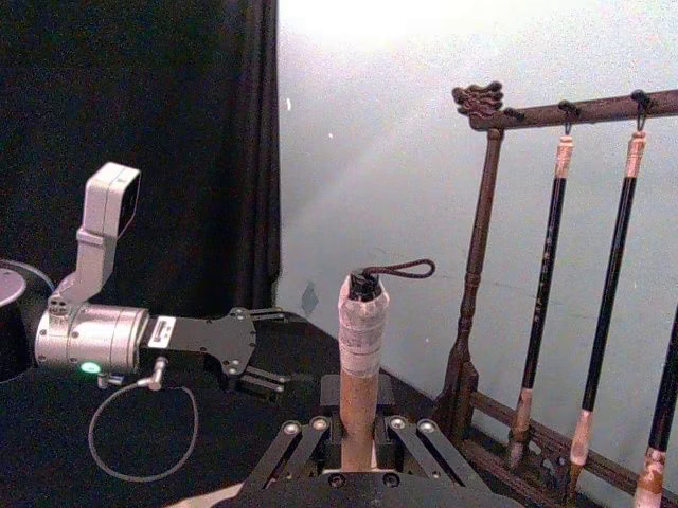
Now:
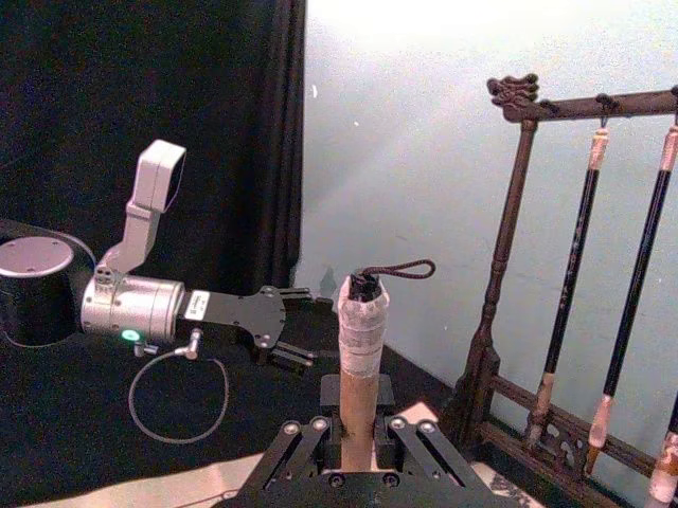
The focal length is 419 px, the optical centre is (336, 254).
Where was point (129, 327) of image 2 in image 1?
[88, 359]
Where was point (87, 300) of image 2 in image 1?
[41, 333]
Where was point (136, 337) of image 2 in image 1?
[96, 369]
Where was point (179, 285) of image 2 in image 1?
[142, 311]
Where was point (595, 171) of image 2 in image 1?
[562, 180]
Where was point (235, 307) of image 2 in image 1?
[202, 332]
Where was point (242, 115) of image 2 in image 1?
[215, 130]
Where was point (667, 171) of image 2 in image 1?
[633, 178]
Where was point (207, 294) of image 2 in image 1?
[173, 320]
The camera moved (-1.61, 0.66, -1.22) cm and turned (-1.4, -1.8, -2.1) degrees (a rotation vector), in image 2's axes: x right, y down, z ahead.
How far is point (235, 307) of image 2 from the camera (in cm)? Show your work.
Same point in image 1: (202, 332)
Lens distortion: small
With the camera's turn undone = (202, 332) rotated by (1.4, 1.8, 2.1) degrees = (214, 316)
Disparity in x = 214 - 235 = -21 px
Pixels from centre = 214 - 336 = -122 px
Depth = (focal length · move right - pixels from centre · move ahead) / disparity = (419 · (-1.61) - (-122) · (-1.22)) / (-21) = (-674.59 - 148.84) / (-21) = -823.43 / (-21) = 39.2 cm
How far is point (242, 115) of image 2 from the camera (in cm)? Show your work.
Same point in image 1: (215, 130)
Lens distortion: small
With the camera's turn undone = (215, 130) rotated by (1.4, 1.8, 2.1) degrees = (233, 116)
Disparity in x = 233 - 242 = -9 px, too small to triangulate
Depth by eye ≈ 90.8 cm
